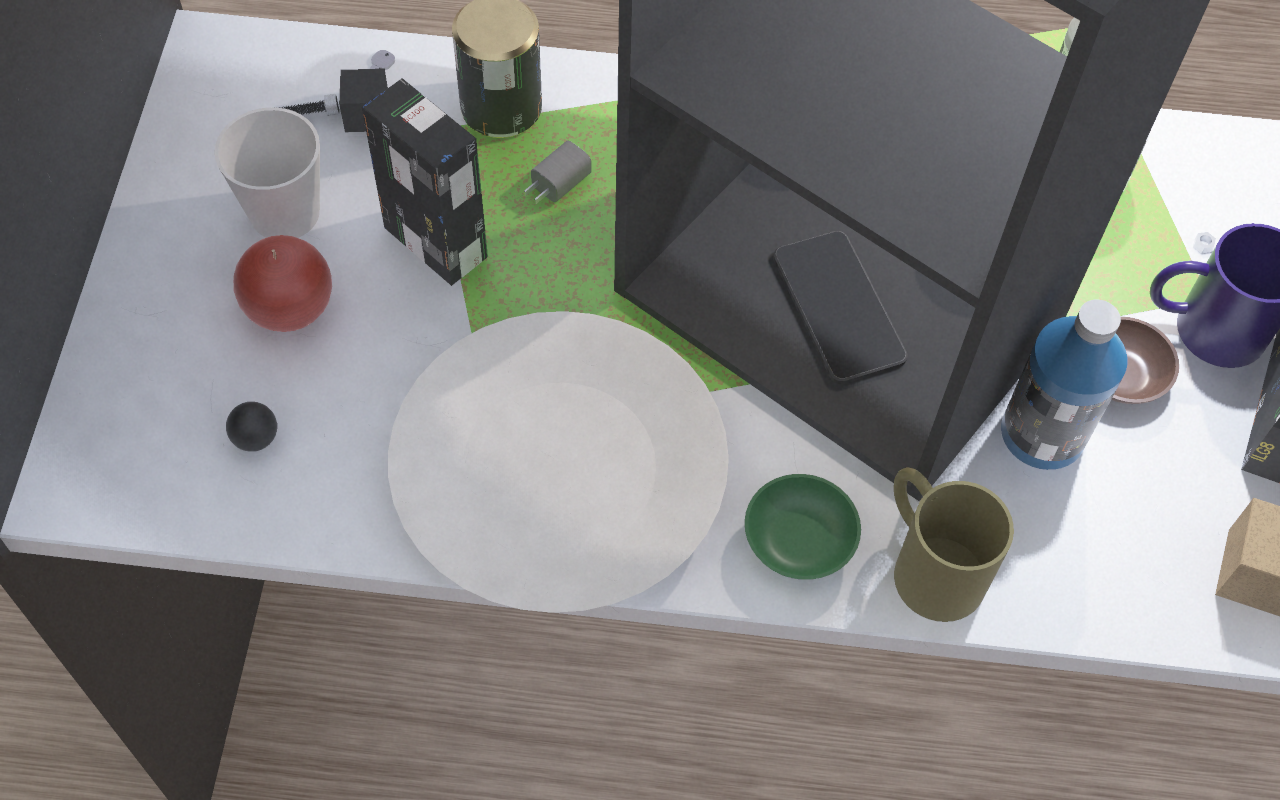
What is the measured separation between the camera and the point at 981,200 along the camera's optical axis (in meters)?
1.110

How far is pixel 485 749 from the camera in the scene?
2006 millimetres

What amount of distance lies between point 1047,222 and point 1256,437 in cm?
38.4

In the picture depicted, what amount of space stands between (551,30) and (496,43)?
122.4 cm

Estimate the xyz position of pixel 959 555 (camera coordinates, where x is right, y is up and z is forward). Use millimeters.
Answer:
(249, -121, 1283)

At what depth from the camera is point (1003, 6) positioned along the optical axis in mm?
2633

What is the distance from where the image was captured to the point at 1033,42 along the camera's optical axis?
1182mm

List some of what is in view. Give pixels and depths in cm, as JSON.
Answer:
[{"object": "plate", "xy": [558, 461], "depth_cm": 131.6}, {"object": "bottle", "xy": [1065, 387], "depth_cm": 122.4}]

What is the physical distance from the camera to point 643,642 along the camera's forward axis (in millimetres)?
2080

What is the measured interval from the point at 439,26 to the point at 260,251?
4.391ft

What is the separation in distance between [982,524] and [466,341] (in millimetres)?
436

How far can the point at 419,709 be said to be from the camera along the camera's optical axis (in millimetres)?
2029

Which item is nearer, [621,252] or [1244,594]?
[1244,594]

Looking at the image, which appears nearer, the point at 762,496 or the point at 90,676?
the point at 762,496

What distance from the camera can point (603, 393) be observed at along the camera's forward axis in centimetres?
134.8

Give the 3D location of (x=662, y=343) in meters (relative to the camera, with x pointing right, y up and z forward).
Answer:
(0.018, 0.046, 1.350)

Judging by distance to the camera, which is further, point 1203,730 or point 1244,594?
point 1203,730

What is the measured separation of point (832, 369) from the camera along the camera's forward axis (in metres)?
1.347
